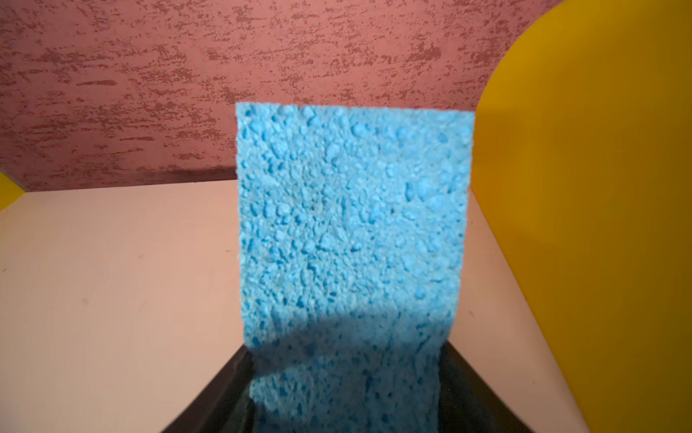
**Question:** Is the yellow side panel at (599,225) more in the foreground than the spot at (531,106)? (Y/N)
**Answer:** Y

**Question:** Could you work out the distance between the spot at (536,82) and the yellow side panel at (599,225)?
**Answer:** 80 millimeters

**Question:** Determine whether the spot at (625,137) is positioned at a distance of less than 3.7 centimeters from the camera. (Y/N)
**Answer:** N

